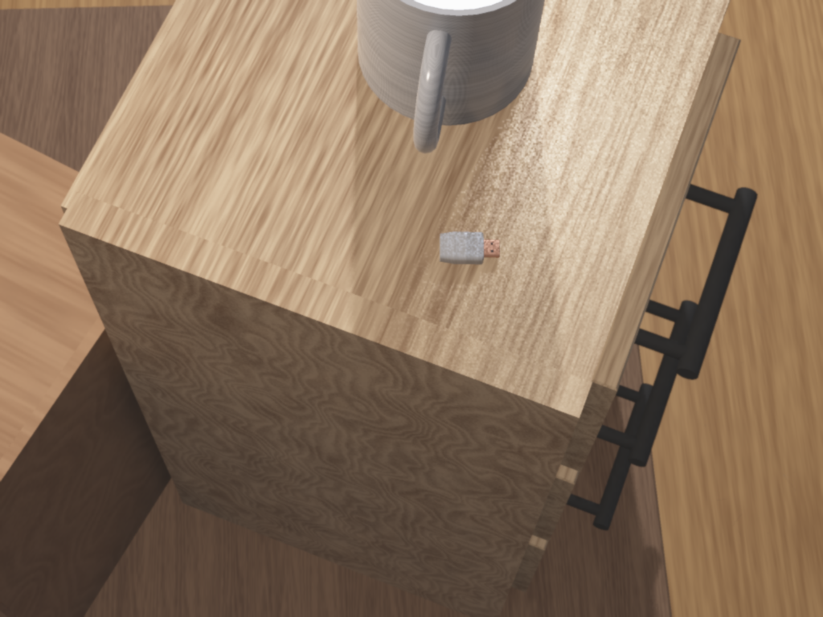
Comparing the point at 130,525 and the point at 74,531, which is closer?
the point at 74,531

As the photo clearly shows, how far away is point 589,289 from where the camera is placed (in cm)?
59.6

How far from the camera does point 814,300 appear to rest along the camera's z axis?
1.782 metres

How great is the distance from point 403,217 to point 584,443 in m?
0.148

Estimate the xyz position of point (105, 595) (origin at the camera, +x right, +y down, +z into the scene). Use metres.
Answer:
(-0.211, 0.198, 0.968)

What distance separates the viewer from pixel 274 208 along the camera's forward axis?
0.608 meters

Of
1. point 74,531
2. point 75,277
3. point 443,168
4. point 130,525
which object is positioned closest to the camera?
point 443,168

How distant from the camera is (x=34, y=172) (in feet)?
2.598

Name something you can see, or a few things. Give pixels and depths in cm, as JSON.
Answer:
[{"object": "plug", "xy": [467, 247], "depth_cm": 59.5}]

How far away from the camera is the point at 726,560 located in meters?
1.642

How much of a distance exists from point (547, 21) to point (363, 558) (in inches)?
16.70

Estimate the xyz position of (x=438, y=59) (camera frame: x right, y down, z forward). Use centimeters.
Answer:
(1.1, -9.8, 55.5)

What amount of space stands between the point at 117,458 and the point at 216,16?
334 millimetres

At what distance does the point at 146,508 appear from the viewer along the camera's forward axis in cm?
98.1

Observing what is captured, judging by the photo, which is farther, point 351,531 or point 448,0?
point 351,531

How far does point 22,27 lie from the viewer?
45.48 inches

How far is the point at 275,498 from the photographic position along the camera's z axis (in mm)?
882

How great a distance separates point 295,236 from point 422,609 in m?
0.441
